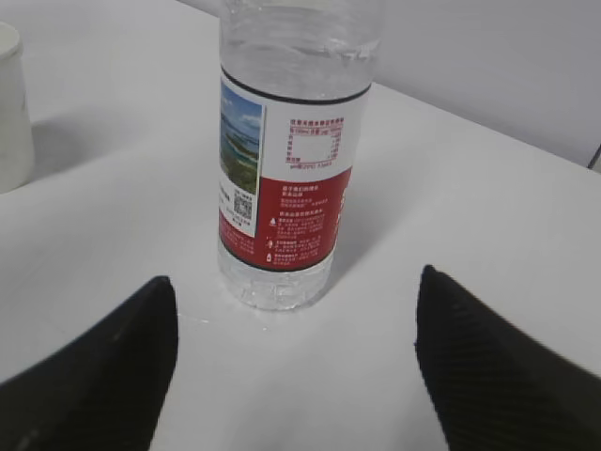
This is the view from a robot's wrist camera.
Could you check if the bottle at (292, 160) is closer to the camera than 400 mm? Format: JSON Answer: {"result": true}
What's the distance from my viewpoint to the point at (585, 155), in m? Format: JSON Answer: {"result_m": 0.420}
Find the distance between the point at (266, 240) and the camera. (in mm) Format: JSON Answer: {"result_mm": 211}
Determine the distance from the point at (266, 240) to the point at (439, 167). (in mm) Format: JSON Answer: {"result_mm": 223}
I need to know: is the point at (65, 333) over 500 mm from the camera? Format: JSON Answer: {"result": false}
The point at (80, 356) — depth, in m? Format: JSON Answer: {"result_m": 0.081}
